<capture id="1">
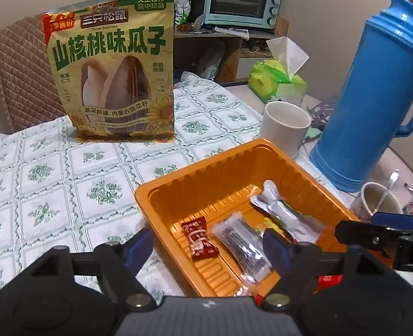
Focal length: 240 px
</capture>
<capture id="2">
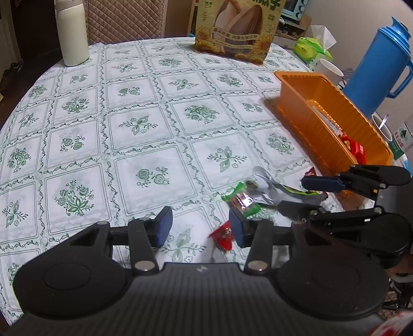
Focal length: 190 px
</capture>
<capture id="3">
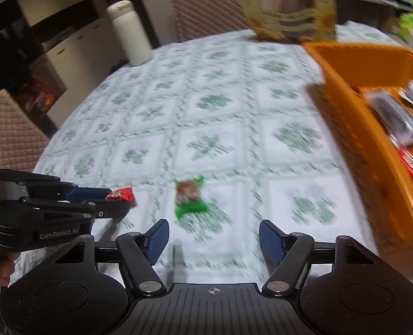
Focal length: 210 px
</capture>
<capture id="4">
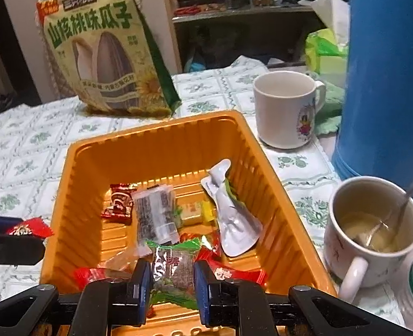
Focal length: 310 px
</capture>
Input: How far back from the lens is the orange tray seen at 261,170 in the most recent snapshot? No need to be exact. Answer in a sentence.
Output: It's roughly 29 centimeters from the lens.
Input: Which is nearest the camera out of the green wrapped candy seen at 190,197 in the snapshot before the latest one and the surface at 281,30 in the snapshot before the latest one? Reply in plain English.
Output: Looks like the green wrapped candy seen at 190,197 in the snapshot before the latest one.
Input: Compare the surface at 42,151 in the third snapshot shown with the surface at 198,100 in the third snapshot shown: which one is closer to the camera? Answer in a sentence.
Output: The surface at 198,100 in the third snapshot shown is nearer.
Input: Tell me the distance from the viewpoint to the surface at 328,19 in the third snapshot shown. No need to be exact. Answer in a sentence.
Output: Its depth is about 29 centimeters.
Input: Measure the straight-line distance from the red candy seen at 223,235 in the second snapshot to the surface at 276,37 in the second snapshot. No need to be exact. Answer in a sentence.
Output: I get 131 centimeters.
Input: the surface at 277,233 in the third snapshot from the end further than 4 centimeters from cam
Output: Yep.
